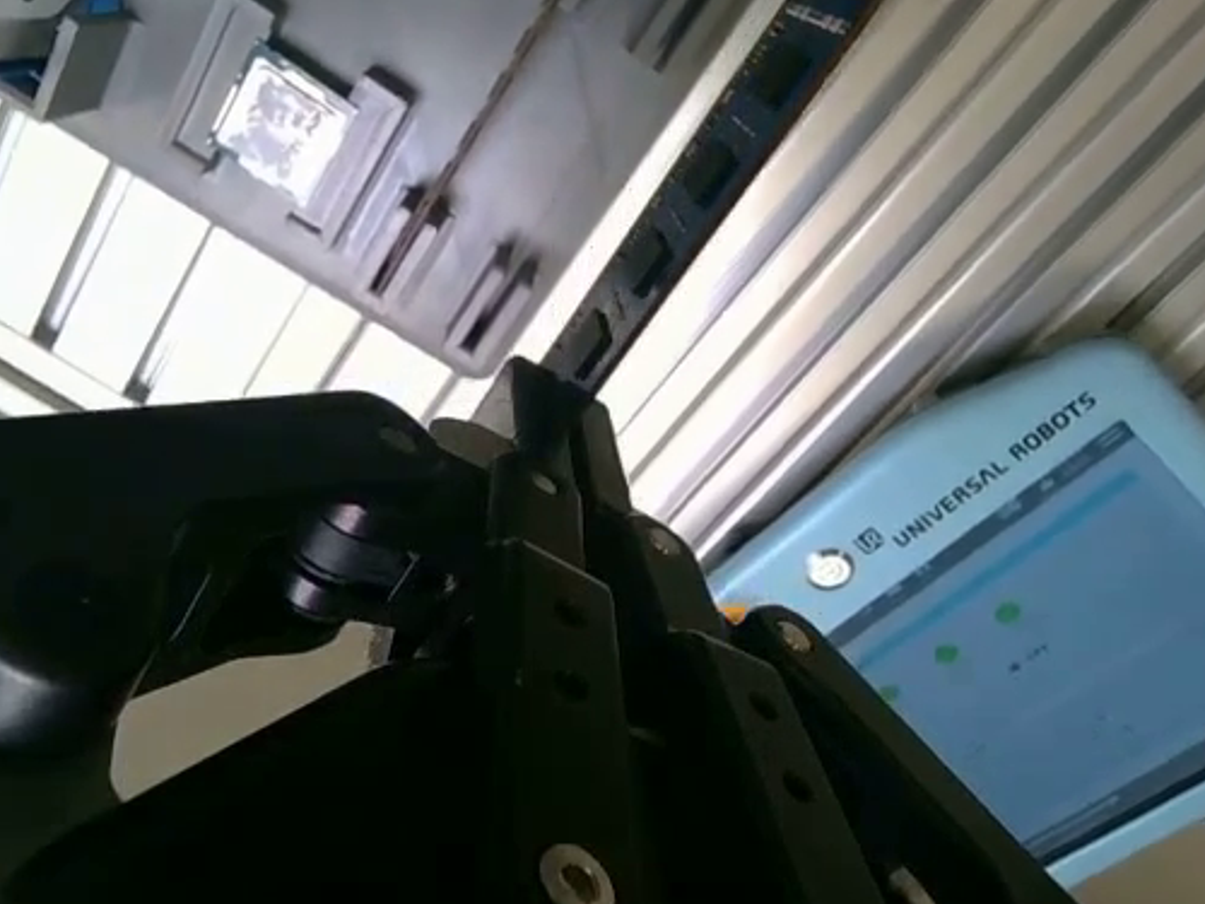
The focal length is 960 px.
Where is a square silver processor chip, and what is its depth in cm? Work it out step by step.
Location: (285, 121)
Edges: (231, 93), (334, 160)
Apparent size = sqrt((334 - 231)^2 + (160 - 93)^2) = 123 px
Real size: about 3.8 cm
Distance = focal length * real size / apparent size = 960 * 3.8 / 123 = 29.7 cm
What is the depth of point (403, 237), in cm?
31.8
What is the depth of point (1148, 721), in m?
0.37
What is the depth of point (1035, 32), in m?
0.29
